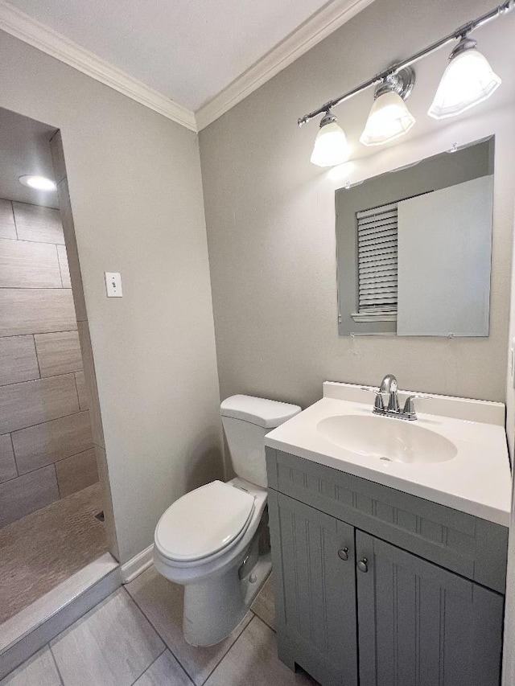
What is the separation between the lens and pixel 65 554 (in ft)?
4.95

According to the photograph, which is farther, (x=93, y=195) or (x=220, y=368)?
(x=220, y=368)

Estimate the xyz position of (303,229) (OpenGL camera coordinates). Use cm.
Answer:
(21, 52, -126)

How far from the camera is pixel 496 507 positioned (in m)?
0.56

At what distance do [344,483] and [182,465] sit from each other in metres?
1.12

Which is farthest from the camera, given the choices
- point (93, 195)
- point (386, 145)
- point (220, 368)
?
point (220, 368)

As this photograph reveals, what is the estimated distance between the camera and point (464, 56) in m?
0.75

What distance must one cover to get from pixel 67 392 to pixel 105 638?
1.40 metres

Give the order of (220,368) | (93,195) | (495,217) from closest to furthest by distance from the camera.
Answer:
1. (495,217)
2. (93,195)
3. (220,368)

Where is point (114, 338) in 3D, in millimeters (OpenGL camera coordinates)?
(-664, 22, -1293)

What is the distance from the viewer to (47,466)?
6.18 ft

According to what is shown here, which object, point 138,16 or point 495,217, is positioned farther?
point 138,16

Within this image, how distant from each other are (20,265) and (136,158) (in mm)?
1059

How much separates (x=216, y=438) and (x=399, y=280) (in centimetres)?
140

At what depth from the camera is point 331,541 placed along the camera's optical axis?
31.8 inches

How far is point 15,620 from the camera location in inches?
44.1

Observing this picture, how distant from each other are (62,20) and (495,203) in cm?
163

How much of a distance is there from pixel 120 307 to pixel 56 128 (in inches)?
28.7

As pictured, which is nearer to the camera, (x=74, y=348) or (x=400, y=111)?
(x=400, y=111)

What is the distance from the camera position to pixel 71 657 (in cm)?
107

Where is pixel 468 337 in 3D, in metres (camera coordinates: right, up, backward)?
(0.72, 0.02, -0.94)

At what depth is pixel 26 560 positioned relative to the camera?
58.3 inches

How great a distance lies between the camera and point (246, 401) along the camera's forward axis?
144 centimetres
